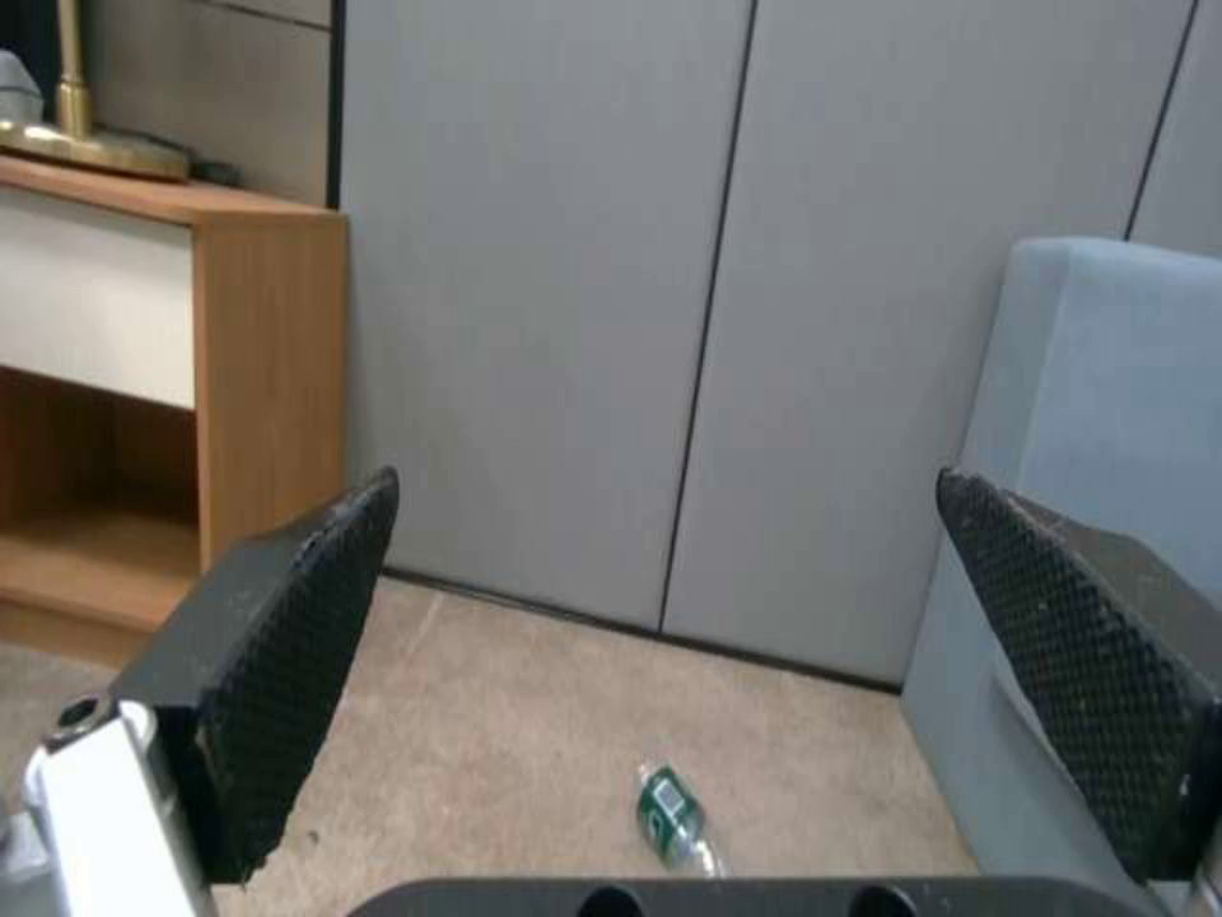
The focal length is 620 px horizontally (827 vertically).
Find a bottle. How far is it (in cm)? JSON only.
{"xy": [672, 819], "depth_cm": 66.9}
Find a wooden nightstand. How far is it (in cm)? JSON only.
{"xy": [172, 313], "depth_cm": 65.2}
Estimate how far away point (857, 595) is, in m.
0.99
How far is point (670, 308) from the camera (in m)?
0.92
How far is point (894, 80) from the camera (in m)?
0.80
